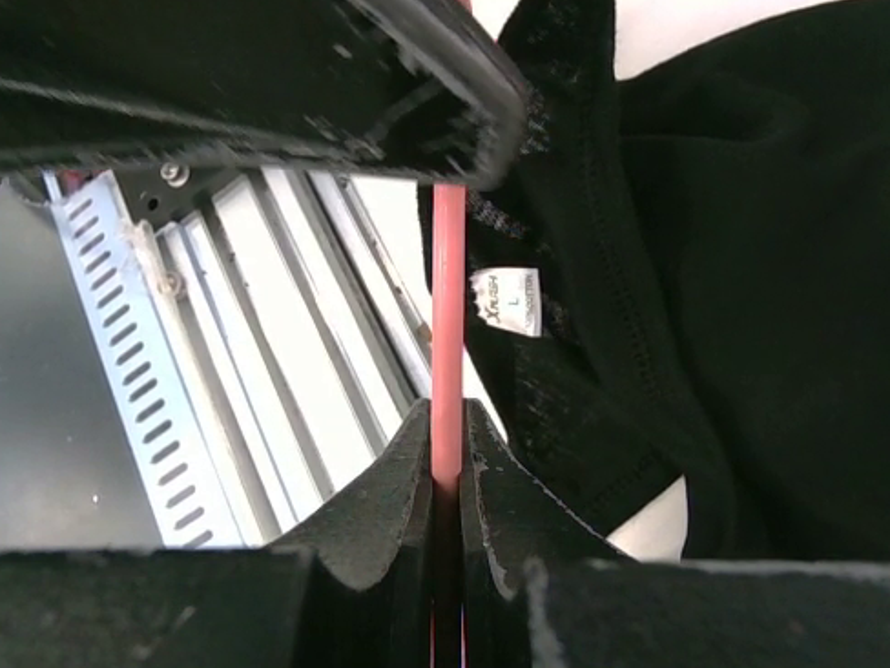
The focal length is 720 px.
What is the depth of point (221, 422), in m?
0.32
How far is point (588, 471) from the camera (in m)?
0.24
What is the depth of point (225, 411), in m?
0.32
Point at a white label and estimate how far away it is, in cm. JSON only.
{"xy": [507, 292], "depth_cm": 21.2}
